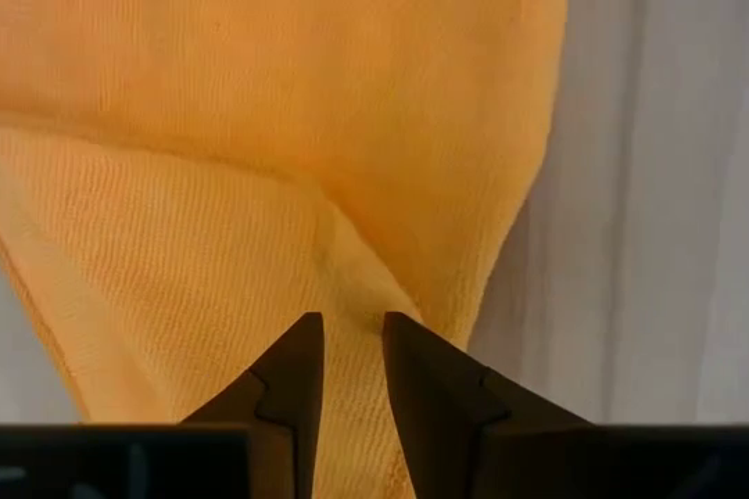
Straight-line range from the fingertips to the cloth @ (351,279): 0.8in.
